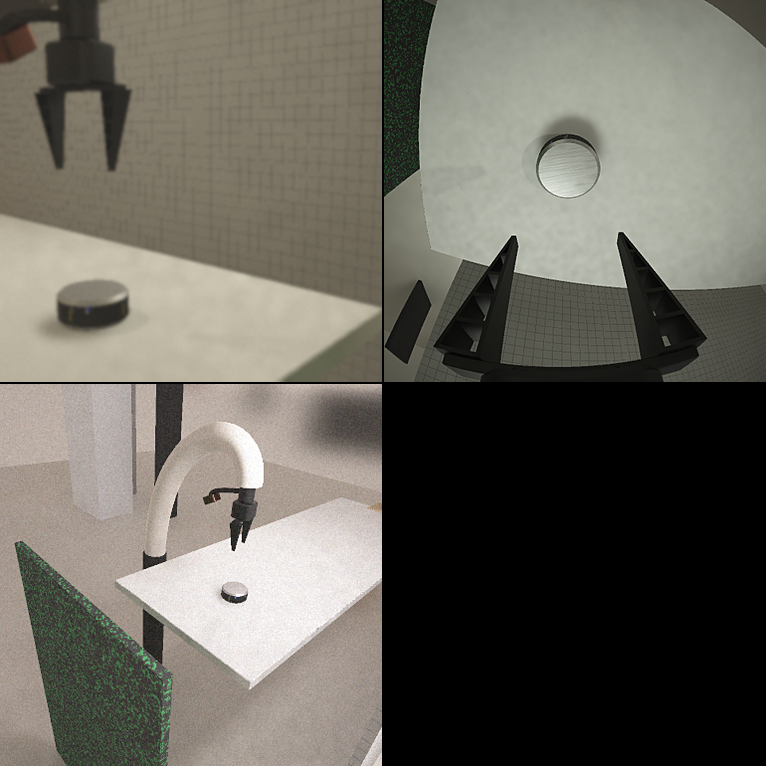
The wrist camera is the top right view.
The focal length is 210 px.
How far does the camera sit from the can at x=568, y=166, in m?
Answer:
0.273 meters.
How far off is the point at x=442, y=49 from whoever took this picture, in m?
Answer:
0.214 meters.
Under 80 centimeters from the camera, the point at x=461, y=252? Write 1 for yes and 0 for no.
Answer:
1
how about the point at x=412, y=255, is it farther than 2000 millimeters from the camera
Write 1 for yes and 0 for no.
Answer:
0
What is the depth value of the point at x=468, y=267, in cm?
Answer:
64.7 centimeters.
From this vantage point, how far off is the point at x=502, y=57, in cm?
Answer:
23.1 centimeters.
